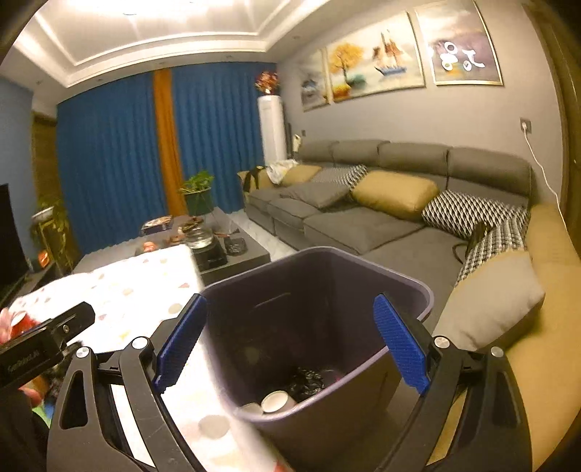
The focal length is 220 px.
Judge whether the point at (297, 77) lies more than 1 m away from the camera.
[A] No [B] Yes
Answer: B
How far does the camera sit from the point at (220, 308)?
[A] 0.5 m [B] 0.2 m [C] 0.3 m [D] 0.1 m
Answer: C
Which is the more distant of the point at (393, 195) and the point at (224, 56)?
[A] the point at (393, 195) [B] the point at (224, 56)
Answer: B
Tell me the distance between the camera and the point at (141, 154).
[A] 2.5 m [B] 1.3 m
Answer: A
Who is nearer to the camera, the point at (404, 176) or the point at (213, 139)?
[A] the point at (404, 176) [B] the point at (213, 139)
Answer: A
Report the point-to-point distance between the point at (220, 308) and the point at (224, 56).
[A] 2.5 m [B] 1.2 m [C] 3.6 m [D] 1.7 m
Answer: C
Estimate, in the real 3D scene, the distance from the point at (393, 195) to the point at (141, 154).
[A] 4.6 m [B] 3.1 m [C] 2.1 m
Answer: B
